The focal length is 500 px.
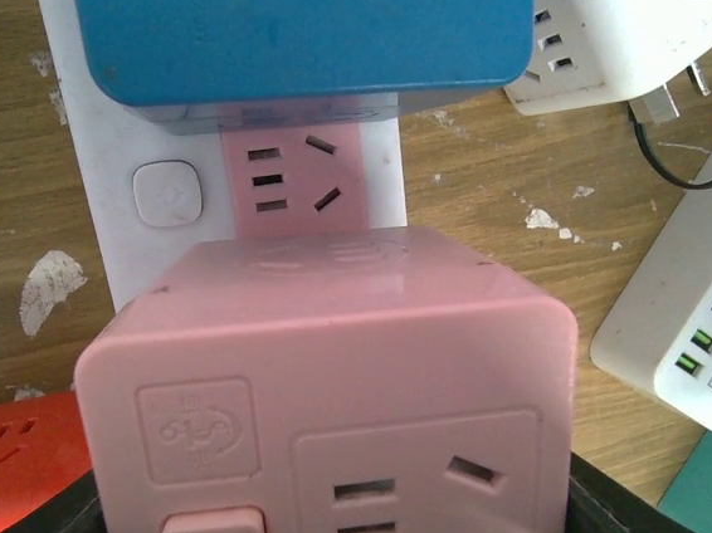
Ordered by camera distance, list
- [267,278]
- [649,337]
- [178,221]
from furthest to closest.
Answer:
[649,337], [178,221], [267,278]

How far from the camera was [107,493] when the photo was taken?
59mm

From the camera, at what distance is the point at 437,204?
0.166m

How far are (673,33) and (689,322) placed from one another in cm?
9.8

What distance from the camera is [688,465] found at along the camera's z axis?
0.715 ft

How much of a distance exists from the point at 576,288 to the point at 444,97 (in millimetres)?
134

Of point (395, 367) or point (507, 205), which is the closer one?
point (395, 367)

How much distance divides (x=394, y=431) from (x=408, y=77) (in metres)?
0.046

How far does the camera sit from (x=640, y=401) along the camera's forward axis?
0.679 feet

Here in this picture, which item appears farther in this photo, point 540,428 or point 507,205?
point 507,205

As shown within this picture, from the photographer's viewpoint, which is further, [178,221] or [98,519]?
[178,221]

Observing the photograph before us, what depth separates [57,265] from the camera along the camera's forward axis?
14.0cm

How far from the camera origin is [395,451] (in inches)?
2.35

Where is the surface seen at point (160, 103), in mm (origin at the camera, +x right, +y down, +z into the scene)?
(-24, -20, 61)

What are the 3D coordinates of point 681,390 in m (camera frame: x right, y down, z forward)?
(0.112, 0.043, 0.170)

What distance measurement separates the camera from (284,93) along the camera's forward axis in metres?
0.063

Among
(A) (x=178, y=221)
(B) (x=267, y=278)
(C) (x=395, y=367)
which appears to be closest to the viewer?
(C) (x=395, y=367)

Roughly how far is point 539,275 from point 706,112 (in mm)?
88

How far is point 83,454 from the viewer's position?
0.115 meters

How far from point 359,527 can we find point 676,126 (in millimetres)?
190

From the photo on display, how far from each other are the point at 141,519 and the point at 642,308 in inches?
7.08

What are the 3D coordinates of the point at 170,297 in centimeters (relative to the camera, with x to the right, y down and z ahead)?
(-2.6, 0.4, 7.0)

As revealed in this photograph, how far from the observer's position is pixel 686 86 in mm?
183
